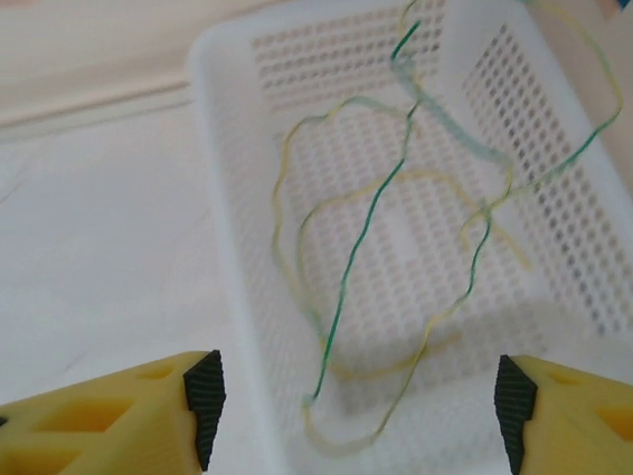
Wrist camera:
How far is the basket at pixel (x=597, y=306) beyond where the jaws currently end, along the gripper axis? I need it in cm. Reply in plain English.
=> In the gripper's forward direction, the gap from the tips to the basket measures 19.7 cm.
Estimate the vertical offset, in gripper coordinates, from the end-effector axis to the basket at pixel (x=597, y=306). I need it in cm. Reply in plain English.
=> The up/down offset of the basket at pixel (x=597, y=306) from the tool axis, in gripper coordinates, is 13.7 cm down.
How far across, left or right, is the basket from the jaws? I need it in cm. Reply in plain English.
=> In the left-right direction, the basket is displaced from the claw by 18.1 cm right.
